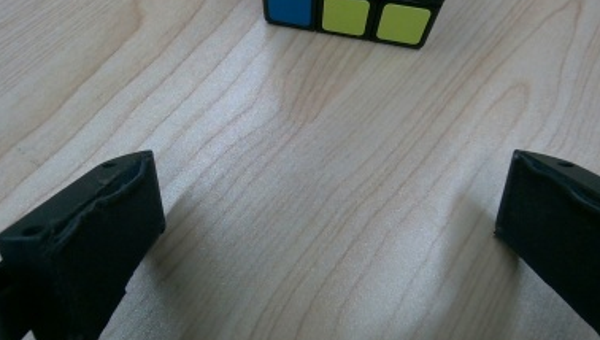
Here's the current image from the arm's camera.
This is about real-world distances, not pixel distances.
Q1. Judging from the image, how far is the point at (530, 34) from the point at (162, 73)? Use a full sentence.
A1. Measured point to point, the point at (530, 34) and the point at (162, 73) are 131 millimetres apart.

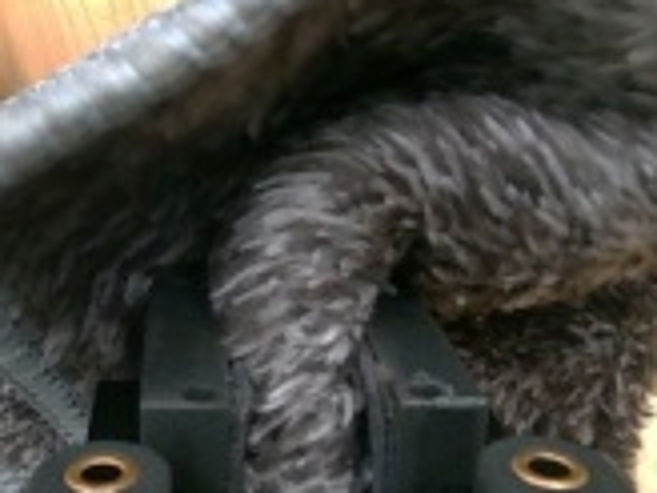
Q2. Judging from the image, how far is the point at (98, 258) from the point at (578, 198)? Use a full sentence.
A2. Measured point to point, the point at (98, 258) and the point at (578, 198) are 48 millimetres apart.

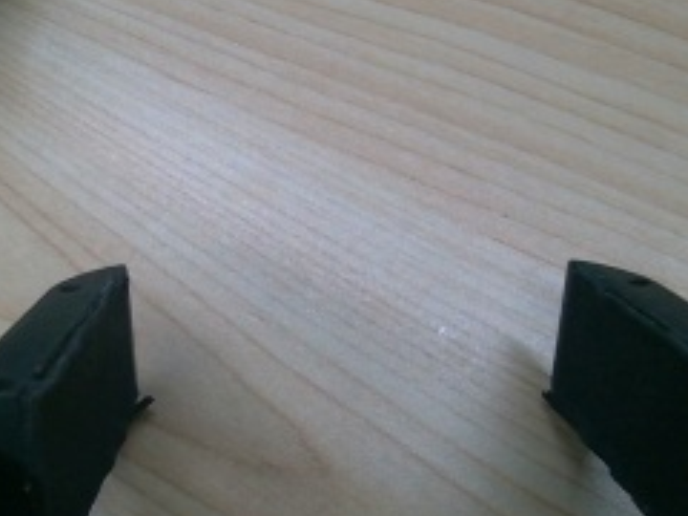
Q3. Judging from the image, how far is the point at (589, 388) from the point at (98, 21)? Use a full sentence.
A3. Measured point to point, the point at (589, 388) and the point at (98, 21) are 143 millimetres apart.

